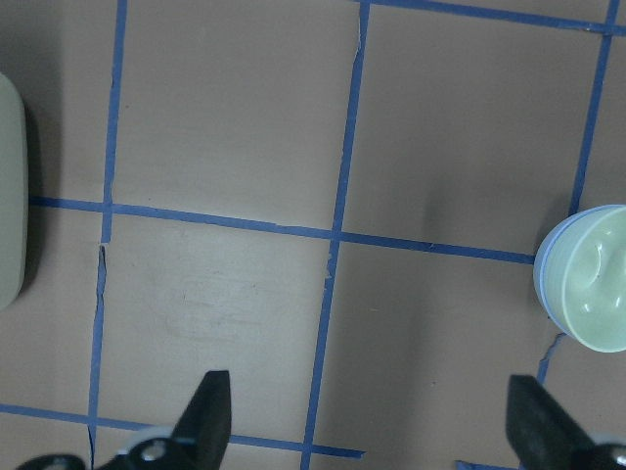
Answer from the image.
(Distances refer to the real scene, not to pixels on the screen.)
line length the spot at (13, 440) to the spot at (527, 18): 71.8 cm
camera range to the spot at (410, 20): 45.2 cm
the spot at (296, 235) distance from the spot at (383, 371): 17.7 cm
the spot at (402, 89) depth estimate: 46.0 cm
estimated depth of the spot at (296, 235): 47.9 cm
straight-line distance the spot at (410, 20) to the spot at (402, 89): 6.8 cm
